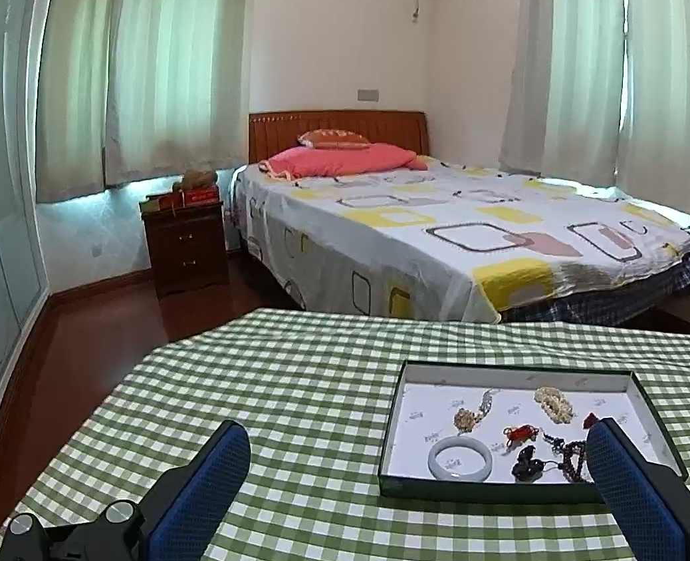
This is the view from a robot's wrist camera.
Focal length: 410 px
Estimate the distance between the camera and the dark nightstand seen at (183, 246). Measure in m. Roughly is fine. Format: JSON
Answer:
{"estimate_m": 2.15}
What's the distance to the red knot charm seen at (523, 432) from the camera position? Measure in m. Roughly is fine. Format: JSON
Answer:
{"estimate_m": 0.41}
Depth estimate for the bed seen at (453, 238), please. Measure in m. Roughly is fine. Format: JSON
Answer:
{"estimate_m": 0.95}
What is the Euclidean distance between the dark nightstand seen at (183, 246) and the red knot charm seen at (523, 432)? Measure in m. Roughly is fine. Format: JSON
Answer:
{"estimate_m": 2.09}
